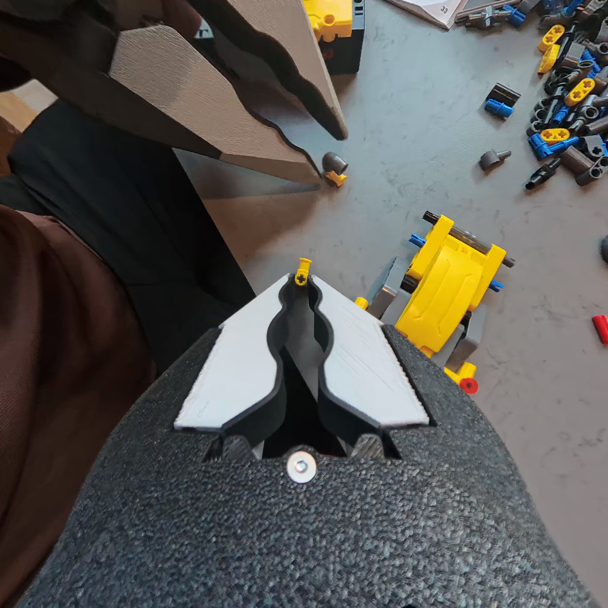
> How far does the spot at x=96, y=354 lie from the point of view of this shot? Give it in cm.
19.4 cm
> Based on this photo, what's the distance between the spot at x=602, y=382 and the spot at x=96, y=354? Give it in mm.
326 mm
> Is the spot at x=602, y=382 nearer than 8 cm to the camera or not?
no
